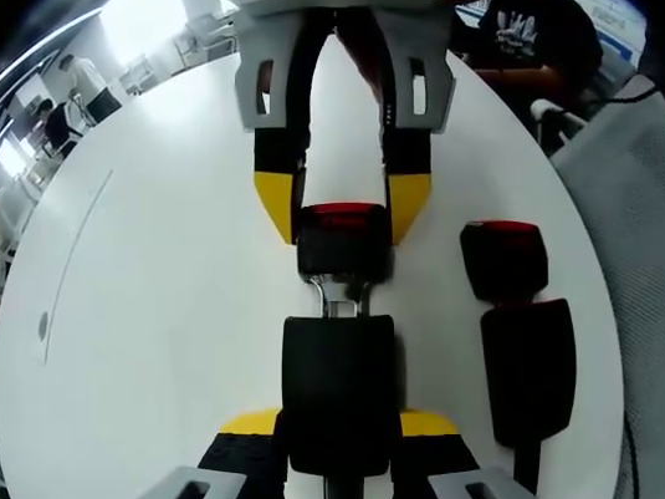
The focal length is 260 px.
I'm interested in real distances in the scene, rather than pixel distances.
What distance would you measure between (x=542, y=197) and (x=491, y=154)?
2.64 inches

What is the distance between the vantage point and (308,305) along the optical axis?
163 millimetres

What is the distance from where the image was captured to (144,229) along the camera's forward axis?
220 millimetres

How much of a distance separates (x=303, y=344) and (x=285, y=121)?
98mm

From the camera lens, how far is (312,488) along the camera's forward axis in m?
0.104

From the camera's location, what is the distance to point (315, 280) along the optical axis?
0.152 meters

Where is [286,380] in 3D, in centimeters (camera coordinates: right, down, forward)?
(-2.0, 5.5, 10.1)

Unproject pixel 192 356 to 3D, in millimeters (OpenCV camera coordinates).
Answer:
(-98, 70, 152)

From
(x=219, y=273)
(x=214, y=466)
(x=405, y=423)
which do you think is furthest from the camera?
(x=219, y=273)

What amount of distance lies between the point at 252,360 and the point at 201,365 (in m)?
0.039

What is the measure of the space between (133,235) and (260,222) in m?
0.152

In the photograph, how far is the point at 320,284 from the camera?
152mm

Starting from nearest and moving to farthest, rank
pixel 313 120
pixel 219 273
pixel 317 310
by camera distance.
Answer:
pixel 317 310 → pixel 219 273 → pixel 313 120

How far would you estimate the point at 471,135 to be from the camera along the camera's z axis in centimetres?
24.1

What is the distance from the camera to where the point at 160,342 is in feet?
0.521

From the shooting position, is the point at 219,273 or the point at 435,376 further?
the point at 219,273

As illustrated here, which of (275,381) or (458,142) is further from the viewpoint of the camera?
(458,142)

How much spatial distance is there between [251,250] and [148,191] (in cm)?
18.6

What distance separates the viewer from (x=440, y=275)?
164mm

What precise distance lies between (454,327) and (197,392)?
0.567 feet

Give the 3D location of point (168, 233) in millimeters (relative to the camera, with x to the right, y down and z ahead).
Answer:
(-152, -20, 211)

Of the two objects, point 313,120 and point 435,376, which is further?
point 313,120

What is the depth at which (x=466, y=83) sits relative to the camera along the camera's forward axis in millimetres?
314
